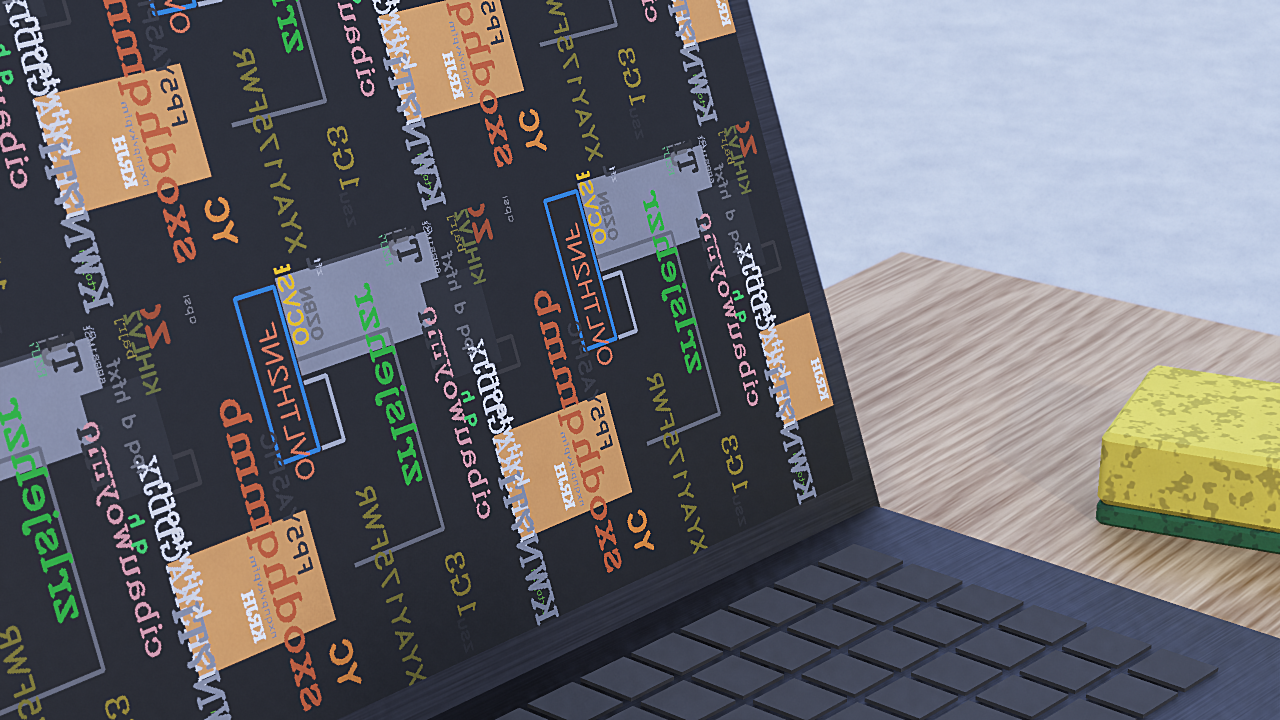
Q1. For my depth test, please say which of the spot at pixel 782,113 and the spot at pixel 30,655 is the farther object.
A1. the spot at pixel 782,113

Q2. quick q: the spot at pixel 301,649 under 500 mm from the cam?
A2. no

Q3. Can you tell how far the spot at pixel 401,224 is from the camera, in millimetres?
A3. 737 mm

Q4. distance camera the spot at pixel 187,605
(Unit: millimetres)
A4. 678 mm

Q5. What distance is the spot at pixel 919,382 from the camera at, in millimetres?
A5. 981 mm

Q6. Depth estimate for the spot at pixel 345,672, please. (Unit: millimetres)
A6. 708 mm

